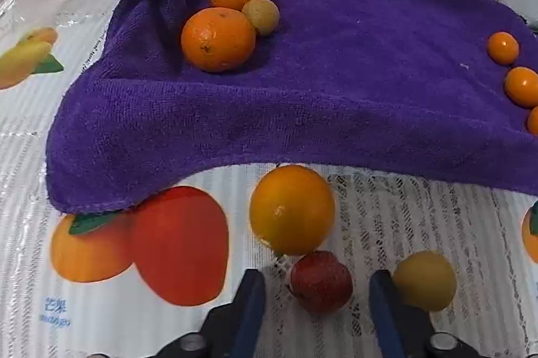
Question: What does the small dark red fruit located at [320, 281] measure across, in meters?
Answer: 0.021 meters.

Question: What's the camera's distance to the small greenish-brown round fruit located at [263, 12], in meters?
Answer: 0.181 meters.

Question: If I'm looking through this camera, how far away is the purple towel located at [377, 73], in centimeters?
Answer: 20.1 centimeters.

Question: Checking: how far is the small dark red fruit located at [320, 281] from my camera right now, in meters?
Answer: 0.116 meters.

